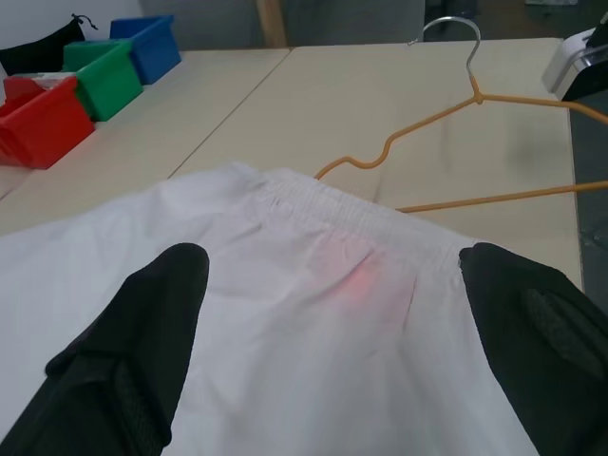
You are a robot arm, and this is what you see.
A string stretched from the surface at (472, 139) to the surface at (375, 185) would measure 118 mm.
Going straight from the surface at (186, 69) to the surface at (413, 252) covers 568 mm.
The distance from the camera to the surface at (472, 139) comes out to 370 mm.
Measured from the camera, the surface at (186, 69) is 660 mm away.
The vector from the surface at (446, 395) to the surface at (415, 191) has a length of 180 mm.
Of the surface at (413, 252) and the surface at (446, 395), the camera is farther from the surface at (413, 252).
The camera is separated from the surface at (375, 185) by 341 mm.
The depth of the surface at (384, 284) is 257 mm.
